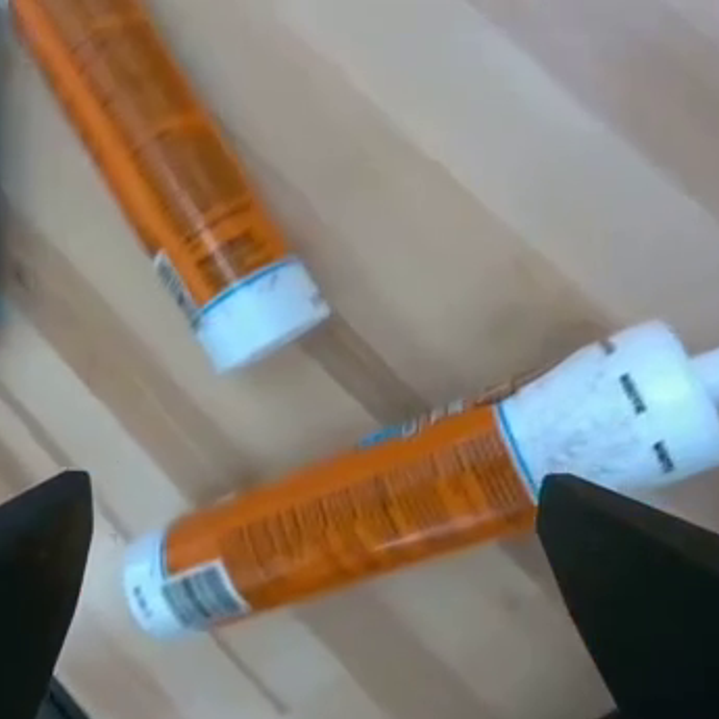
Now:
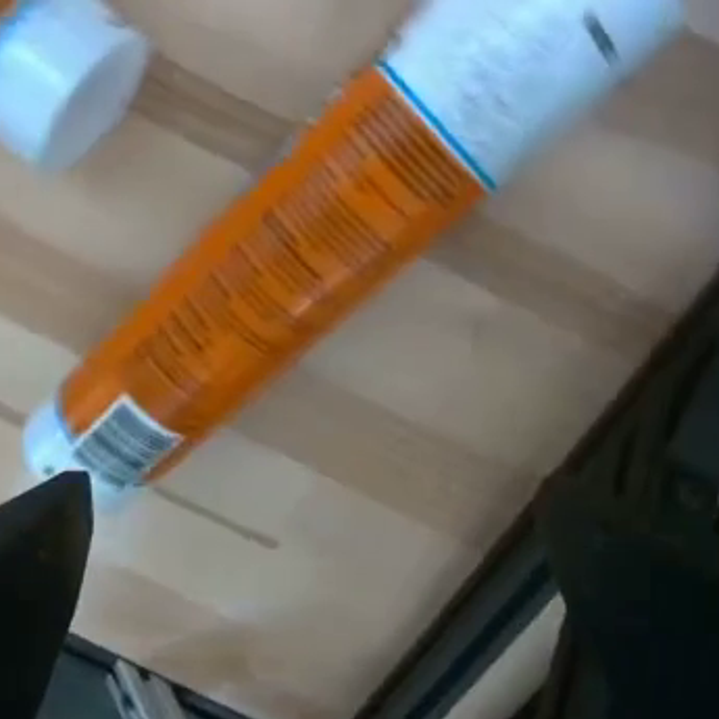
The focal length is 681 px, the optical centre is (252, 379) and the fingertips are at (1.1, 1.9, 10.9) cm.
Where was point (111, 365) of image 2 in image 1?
[217, 532]
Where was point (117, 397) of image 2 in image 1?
[213, 558]
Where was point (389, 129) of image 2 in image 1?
[488, 457]
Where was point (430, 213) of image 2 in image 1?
[498, 524]
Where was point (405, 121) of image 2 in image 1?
[501, 457]
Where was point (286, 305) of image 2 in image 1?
[367, 545]
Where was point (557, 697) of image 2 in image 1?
out of view
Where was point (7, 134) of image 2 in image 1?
[211, 345]
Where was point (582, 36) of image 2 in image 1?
[648, 449]
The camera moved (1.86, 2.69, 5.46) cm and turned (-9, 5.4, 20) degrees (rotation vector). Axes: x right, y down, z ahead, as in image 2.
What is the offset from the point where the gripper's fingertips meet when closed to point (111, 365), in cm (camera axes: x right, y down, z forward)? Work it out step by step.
In image 1: (217, 532)
Lens distortion: small
Without the rotation = (217, 532) rotated by (9, -5.4, -20) degrees = (190, 439)
Shift in x = 190 - 111 = 79 px
Pixels from centre = 190 - 252 = -62 px
Depth = (focal length · move right - pixels from centre · move ahead) / shift = (681 · 1.86 - (-62) · 5.46) / 79 = (1266.66 - (-338.52)) / 79 = 1605.18 / 79 = 20.3 cm
Right of the camera = (x - centre x) · depth / focal length = (111 - 252) · 20.3 / 681 = -4.2 cm
Down from the camera = (y - centre y) · depth / focal length = (365 - 379) · 20.3 / 681 = -0.4 cm
From the fingertips = (right, down, depth) - fingertips = (-4.2, -0.4, 20.3) - (1.1, 1.9, 10.9) = (-5.3, -2.3, 9.4) cm
Would the fingertips close on that exact spot? no
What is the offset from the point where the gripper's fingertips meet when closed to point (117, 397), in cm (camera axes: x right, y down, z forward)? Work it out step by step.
In image 1: (213, 558)
Lens distortion: small
Without the rotation = (213, 558) rotated by (9, -5.4, -20) degrees = (195, 463)
Shift in x = 195 - 117 = 78 px
Pixels from centre = 195 - 252 = -57 px
Depth = (focal length · move right - pixels from centre · move ahead) / shift = (681 · 1.86 - (-57) · 5.46) / 78 = (1266.66 - (-311.22)) / 78 = 1577.88 / 78 = 20.2 cm
Right of the camera = (x - centre x) · depth / focal length = (117 - 252) · 20.2 / 681 = -4.0 cm
Down from the camera = (y - centre y) · depth / focal length = (397 - 379) · 20.2 / 681 = 0.5 cm
From the fingertips = (right, down, depth) - fingertips = (-4.0, 0.5, 20.2) - (1.1, 1.9, 10.9) = (-5.1, -1.4, 9.3) cm
Would the fingertips close on that exact spot? no
